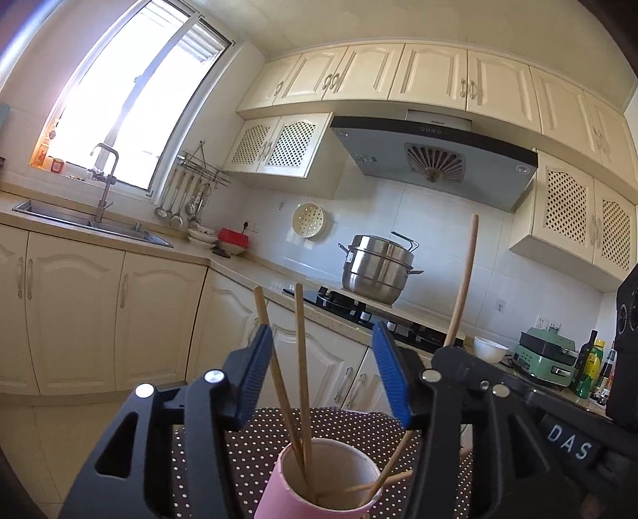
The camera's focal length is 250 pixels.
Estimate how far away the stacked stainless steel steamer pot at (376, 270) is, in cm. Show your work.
Physical span ≈ 29.0 cm
Edges: (342, 273), (412, 266)
Span in the image = √((412 - 342)² + (273 - 266)²) = 70 px
Depth = focal length × physical span / span in the image = 250 × 29.0 / 70 = 103.6 cm
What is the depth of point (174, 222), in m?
1.344
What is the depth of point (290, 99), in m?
1.214
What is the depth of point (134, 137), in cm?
100.0
